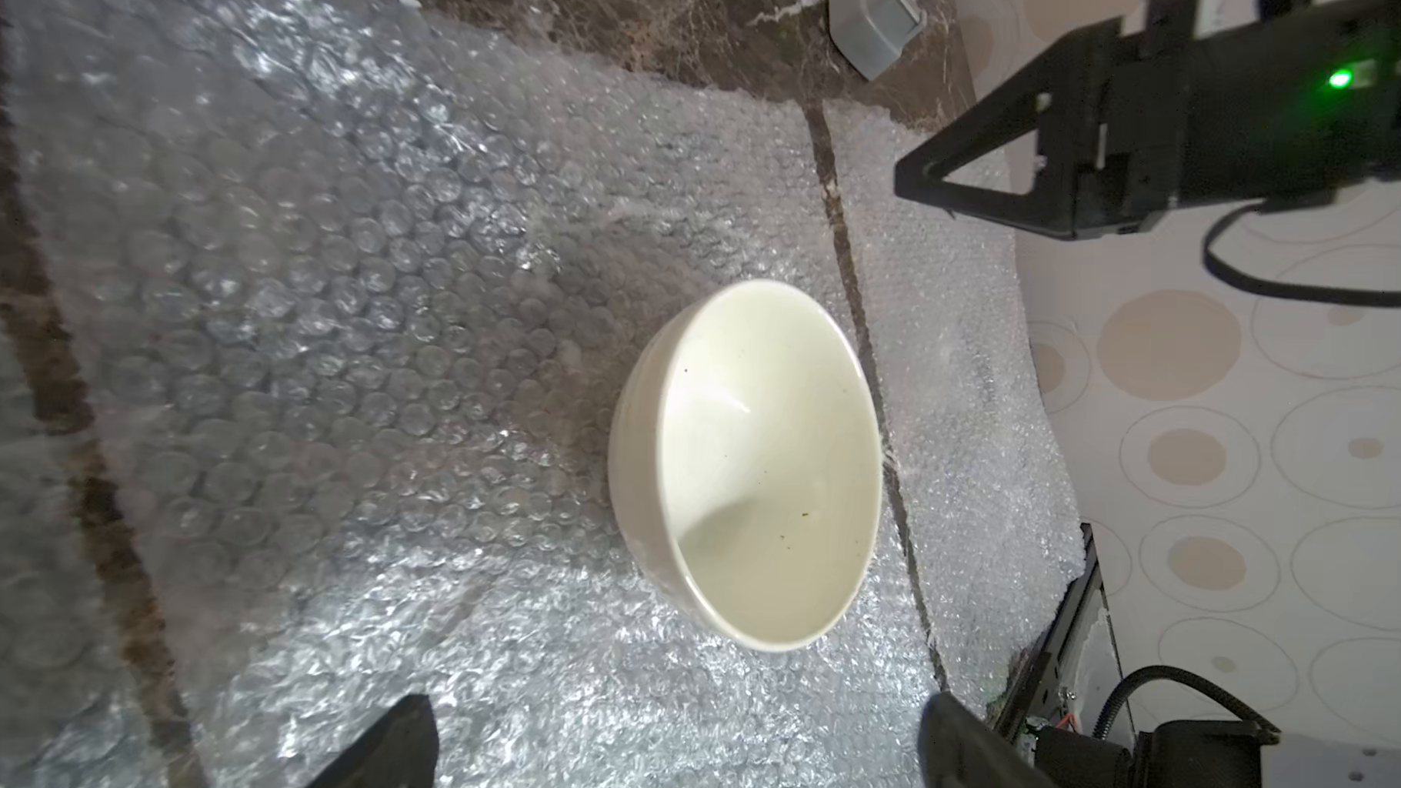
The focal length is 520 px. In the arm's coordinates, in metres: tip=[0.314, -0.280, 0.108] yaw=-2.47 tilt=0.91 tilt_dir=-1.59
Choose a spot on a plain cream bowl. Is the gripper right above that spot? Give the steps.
Plain cream bowl: at (751, 464)
Where the gripper would land: (490, 642)
Gap right in the image ≈ 0.106 m
Gap up in the image ≈ 0.060 m
Image right, in the arm's axes = (cos(yaw), sin(yaw)) = (cos(-2.47), sin(-2.47)) = (-0.783, -0.622)
Image up, in the arm's axes = (-sin(yaw), cos(yaw)) = (0.622, -0.783)
Move = gap right × image right + gap up × image up = 0.106 × (-0.783, -0.622) + 0.060 × (0.622, -0.783) = (-0.046, -0.113) m
Target = tip + move = (0.314, -0.280) + (-0.046, -0.113) = (0.268, -0.393) m
Length of the move = √((-0.046)² + (-0.113)²) = 0.122 m
Lined up (within 0.02 m)? 0.122 ≥ 0.02, so no
